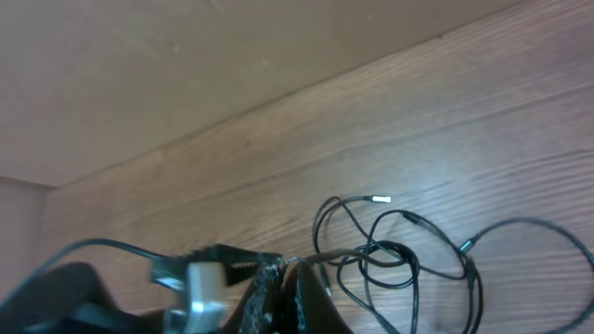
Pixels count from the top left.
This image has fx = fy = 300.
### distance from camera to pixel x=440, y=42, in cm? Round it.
52 centimeters

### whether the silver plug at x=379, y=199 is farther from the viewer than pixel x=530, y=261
Yes

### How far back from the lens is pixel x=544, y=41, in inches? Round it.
18 inches

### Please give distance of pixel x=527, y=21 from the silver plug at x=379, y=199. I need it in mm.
362 millimeters

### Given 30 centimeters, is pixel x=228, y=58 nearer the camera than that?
No

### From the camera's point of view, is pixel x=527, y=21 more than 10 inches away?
Yes

